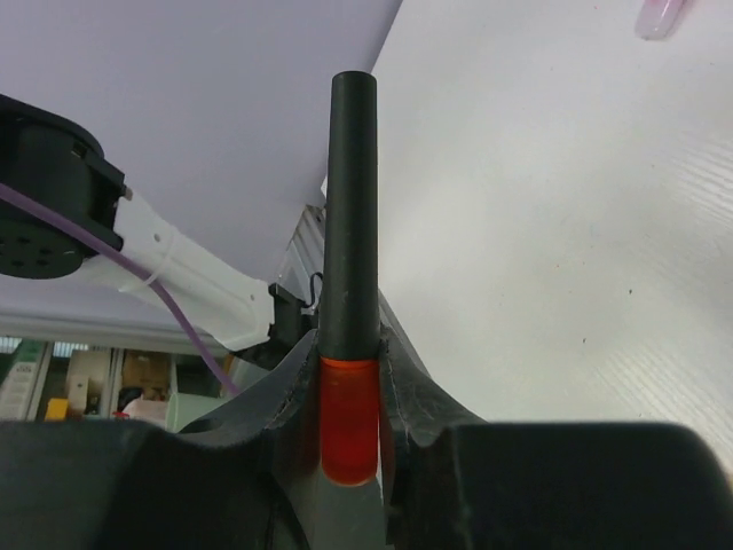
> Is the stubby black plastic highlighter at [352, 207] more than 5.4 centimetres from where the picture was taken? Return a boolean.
True
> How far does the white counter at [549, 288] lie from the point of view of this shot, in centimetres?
34.0 centimetres
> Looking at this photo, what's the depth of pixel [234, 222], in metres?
0.746 metres
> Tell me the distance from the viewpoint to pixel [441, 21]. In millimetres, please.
528 millimetres
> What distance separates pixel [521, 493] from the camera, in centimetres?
3.1 centimetres
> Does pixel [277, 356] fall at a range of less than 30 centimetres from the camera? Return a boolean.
False
